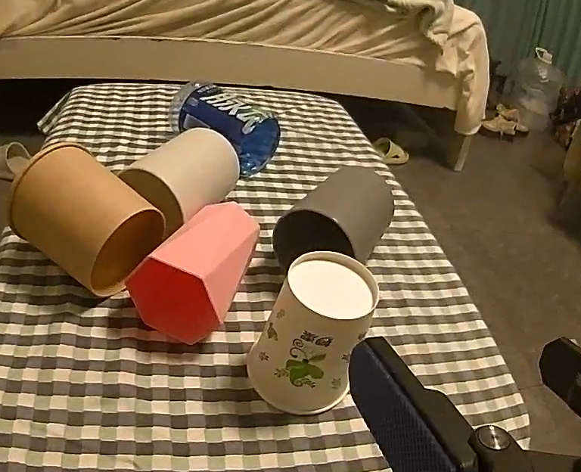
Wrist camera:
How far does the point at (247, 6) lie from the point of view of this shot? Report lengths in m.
The camera is 1.264 metres from the point at (247, 6).
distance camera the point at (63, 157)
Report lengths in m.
Around 0.292 metres.
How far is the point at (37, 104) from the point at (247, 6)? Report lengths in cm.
It's about 88.6 centimetres.
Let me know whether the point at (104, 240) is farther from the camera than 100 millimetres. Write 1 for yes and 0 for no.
1
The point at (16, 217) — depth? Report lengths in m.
That's 0.284 metres.
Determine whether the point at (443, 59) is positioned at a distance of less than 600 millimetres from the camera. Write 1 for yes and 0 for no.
0
